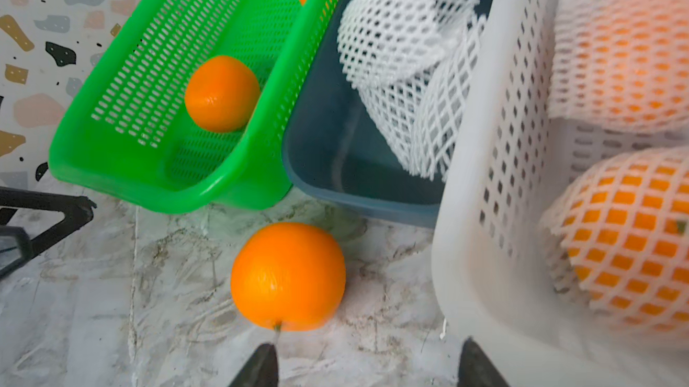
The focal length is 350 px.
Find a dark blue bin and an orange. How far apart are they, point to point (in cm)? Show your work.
Dark blue bin: pixel (341, 164), depth ≈ 30.6 cm
Orange: pixel (289, 271), depth ≈ 21.5 cm
Offset across the image ≈ 6.5 cm
Depth offset = 30.6 - 21.5 = 9.1 cm
Straight-line distance = √(offset across the image² + depth offset²) = √(6.5² + 9.1²) = 11.2 cm
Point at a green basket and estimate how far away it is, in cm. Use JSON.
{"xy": [219, 4], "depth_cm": 46.3}
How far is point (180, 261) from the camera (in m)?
0.340
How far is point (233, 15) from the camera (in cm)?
47.7
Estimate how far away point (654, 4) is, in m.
0.187
